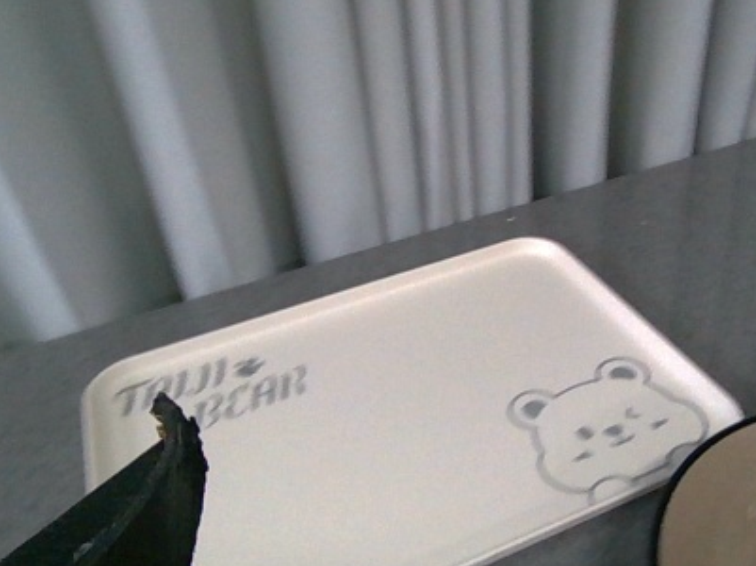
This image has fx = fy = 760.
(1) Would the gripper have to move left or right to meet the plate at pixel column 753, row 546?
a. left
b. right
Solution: b
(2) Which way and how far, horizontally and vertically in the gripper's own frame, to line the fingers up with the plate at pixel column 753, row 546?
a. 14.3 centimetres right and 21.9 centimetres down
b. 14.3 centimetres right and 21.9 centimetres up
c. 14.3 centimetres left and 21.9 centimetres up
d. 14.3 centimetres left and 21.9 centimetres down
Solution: a
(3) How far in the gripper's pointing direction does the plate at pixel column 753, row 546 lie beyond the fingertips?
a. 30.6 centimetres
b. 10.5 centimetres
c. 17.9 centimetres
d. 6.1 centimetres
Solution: c
